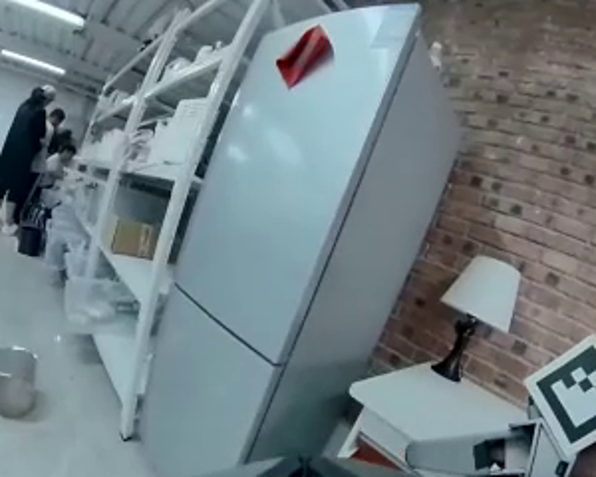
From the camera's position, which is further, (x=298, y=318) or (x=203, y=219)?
(x=203, y=219)

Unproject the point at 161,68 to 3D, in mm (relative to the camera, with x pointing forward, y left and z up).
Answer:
(1590, 746, 986)

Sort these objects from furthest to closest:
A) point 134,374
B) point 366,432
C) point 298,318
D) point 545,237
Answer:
point 134,374 > point 545,237 > point 298,318 > point 366,432

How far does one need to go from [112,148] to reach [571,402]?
223.1 cm

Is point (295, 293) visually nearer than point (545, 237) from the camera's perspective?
Yes

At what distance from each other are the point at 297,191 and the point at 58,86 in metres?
6.31

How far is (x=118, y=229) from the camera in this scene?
1.24m

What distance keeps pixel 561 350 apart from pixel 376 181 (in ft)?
2.43

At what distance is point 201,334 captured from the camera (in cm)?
73.8

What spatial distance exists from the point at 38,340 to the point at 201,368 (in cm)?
124.2

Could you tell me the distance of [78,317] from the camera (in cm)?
125.8

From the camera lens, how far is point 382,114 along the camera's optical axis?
0.60 m

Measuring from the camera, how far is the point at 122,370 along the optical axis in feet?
3.49

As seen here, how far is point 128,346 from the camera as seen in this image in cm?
121.2

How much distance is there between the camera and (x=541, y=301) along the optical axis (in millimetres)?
751

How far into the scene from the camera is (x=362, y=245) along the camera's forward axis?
69.7cm

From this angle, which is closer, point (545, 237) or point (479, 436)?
point (479, 436)

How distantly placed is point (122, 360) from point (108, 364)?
6.7 cm

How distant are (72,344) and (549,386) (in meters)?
1.87

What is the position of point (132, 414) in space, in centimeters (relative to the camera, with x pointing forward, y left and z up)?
(89.6, 63.0, -62.1)

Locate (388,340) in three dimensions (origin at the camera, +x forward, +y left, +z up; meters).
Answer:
(1.016, -0.333, -0.363)

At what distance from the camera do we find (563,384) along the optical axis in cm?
14.6

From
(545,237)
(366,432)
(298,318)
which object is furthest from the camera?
(545,237)
